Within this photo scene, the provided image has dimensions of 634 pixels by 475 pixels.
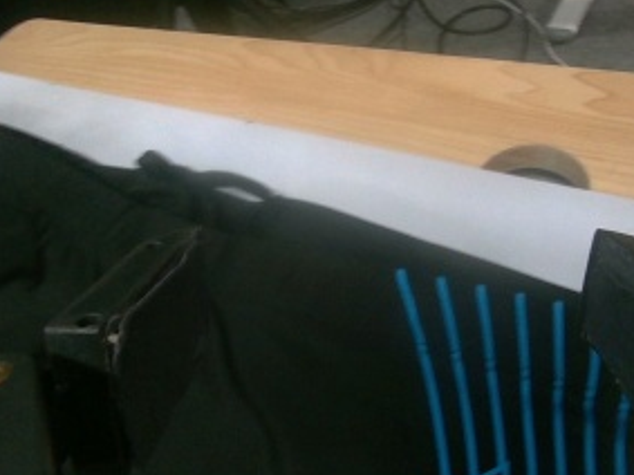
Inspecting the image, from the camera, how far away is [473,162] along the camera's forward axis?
23.8cm

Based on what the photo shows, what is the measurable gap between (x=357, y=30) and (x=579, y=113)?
1324mm

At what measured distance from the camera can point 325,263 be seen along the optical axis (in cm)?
18.1

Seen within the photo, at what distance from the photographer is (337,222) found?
0.189m

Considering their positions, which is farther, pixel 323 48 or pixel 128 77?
pixel 128 77

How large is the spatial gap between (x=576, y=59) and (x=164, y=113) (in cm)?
110.7

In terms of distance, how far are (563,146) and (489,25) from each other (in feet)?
3.963

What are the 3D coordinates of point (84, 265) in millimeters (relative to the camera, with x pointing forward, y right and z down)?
(232, -108, 13)

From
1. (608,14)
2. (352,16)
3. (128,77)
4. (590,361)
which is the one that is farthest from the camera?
(352,16)

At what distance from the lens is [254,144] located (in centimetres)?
26.4

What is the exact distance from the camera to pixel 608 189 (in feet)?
0.678

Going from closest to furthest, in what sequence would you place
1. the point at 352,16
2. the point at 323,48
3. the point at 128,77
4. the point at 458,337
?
the point at 458,337
the point at 323,48
the point at 128,77
the point at 352,16

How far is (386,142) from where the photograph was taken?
265 mm

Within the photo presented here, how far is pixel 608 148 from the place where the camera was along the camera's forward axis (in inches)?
8.58

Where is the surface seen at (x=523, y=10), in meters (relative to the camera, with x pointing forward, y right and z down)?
(1.252, 0.549, -0.606)

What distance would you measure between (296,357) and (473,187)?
103mm

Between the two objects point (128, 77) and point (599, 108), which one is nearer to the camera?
point (599, 108)

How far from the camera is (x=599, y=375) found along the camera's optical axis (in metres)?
0.125

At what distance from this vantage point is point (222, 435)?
0.166m

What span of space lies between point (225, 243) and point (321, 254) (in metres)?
0.044

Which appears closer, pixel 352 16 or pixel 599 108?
pixel 599 108

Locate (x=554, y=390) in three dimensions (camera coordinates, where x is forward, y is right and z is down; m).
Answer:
(0.134, 0.067, 0.043)

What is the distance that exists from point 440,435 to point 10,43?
0.564 metres
